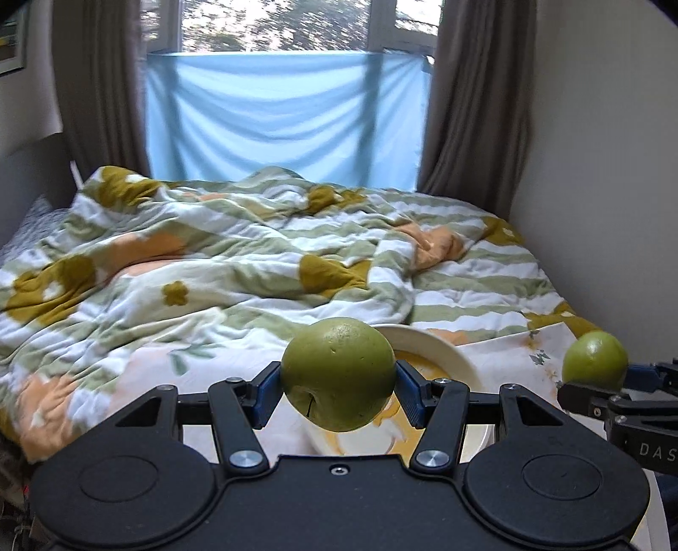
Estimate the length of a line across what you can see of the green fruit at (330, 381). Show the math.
True size ≈ 4.7 cm
Edges: (305, 416), (371, 327)
Apparent size = √((371 - 305)² + (416 - 327)²) = 111 px
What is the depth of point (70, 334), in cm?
56.0
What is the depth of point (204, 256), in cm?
79.0
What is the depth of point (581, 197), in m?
0.801
